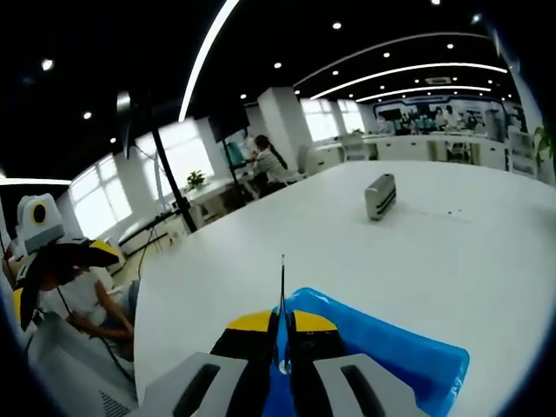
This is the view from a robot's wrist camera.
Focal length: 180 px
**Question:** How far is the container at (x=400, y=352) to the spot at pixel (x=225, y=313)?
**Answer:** 0.22 metres

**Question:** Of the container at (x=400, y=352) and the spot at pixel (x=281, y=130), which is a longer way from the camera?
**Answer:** the spot at pixel (x=281, y=130)

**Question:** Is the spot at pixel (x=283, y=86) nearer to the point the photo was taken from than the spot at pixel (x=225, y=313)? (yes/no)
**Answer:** no

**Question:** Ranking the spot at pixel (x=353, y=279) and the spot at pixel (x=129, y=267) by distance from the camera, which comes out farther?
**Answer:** the spot at pixel (x=129, y=267)

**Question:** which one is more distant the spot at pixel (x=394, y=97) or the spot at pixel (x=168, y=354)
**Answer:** the spot at pixel (x=394, y=97)

